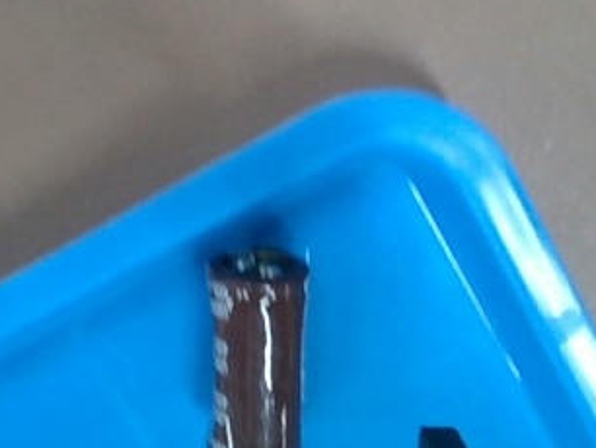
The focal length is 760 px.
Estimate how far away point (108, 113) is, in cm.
22.8
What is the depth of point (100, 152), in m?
0.231
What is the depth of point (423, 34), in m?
0.214
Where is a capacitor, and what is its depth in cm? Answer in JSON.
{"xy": [260, 361], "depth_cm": 21.1}
